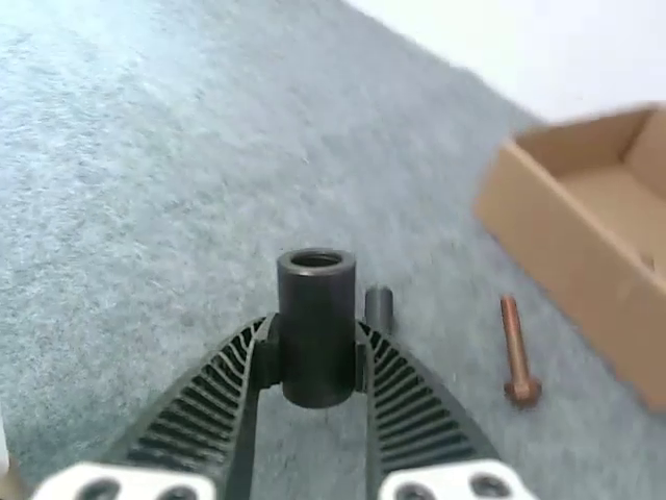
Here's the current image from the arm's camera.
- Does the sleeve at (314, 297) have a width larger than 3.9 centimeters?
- No.
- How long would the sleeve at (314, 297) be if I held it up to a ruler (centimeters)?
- 4.3 centimeters.
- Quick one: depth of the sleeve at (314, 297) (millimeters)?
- 116 millimeters.
